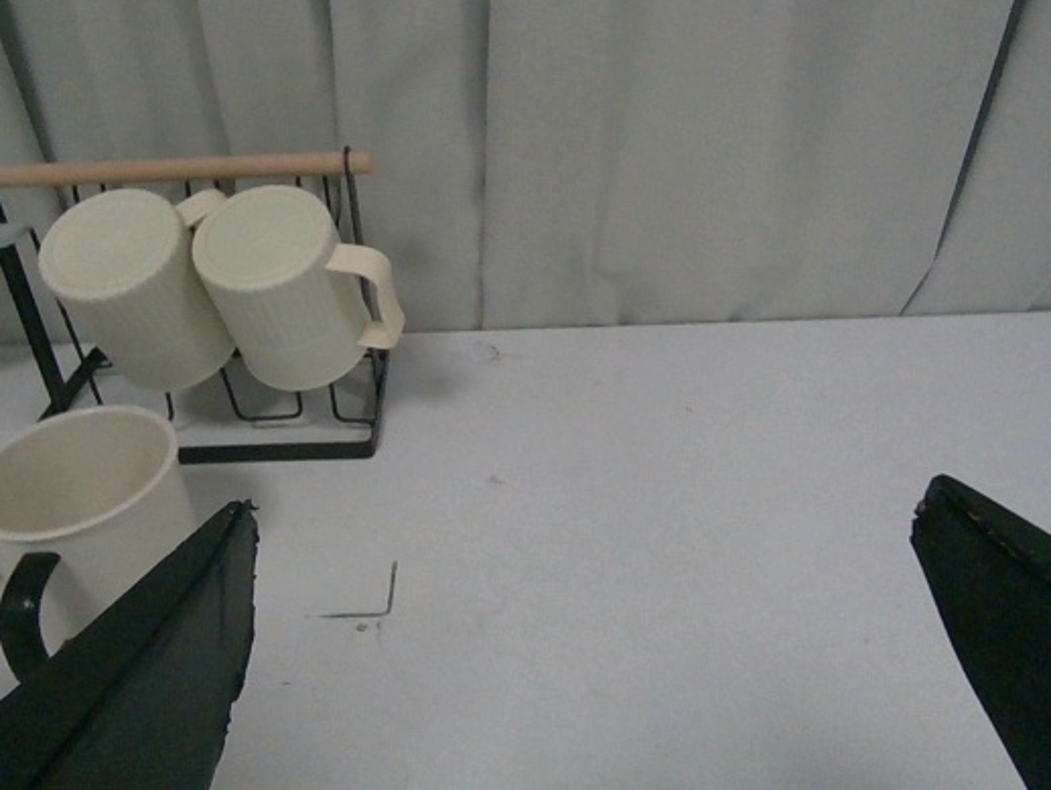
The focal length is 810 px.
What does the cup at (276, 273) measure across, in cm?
8.3 cm wide.
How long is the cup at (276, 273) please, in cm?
Roughly 11.6 cm at its longest.
